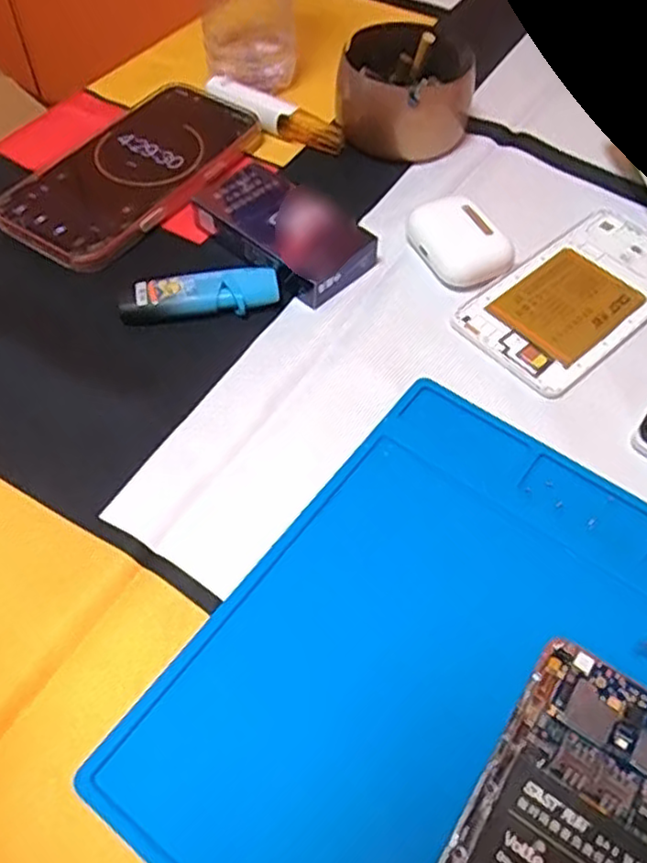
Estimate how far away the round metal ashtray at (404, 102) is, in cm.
44.2
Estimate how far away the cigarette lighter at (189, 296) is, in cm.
36.0
